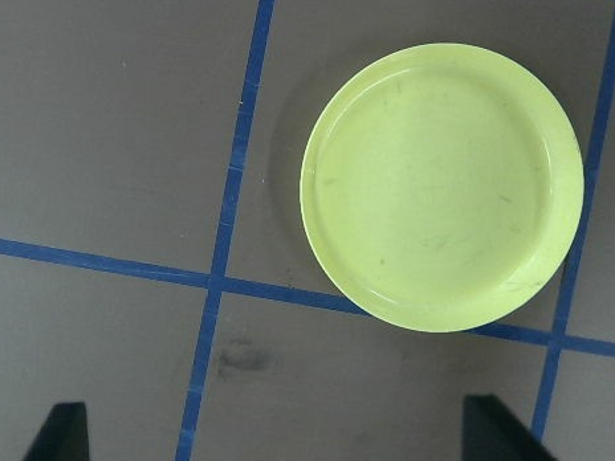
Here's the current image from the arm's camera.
Question: Teleop here, how wide is the yellow plate so I can set the jaws? A rough figure will do.
Answer: 18 cm

Question: What's the depth to the yellow plate? A rough figure will do.
Answer: 40 cm

